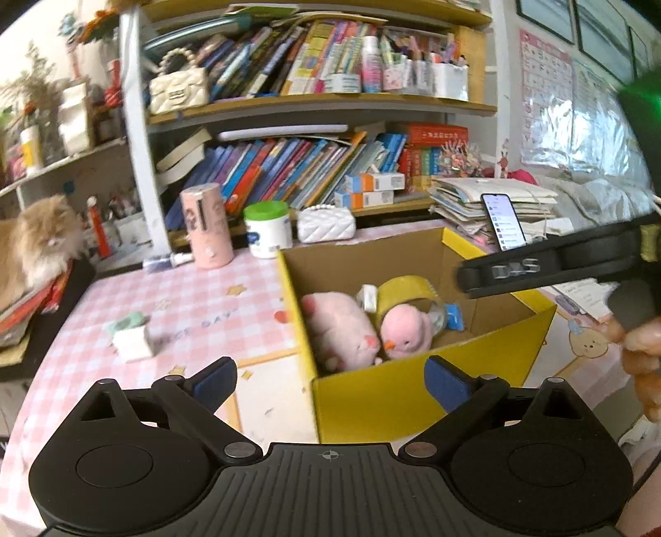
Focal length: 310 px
### I'd like the distance from the camera to the surface at column 461, row 239. In metres, please.
0.377 metres

### I'd like the distance from the camera to the surface at column 278, row 366. In metres, please.
0.361 metres

### I'd like the distance from the camera to the surface at column 544, row 89. In metres, please.
0.984 metres

### I'd like the distance from the camera to the surface at column 174, row 119. In metres, please.
0.524 metres

### I'd like the distance from the camera to the surface at column 258, row 239. In metres, please.
0.591 metres

### I'd like the distance from the camera to the surface at column 159, row 214. In metres, please.
0.578 metres

### please estimate depth for the surface at column 534, row 176
In metres, please.
1.068 metres

### I'm wondering how far the surface at column 544, row 89 is from the surface at column 278, row 366. In metres, please.
1.609 metres

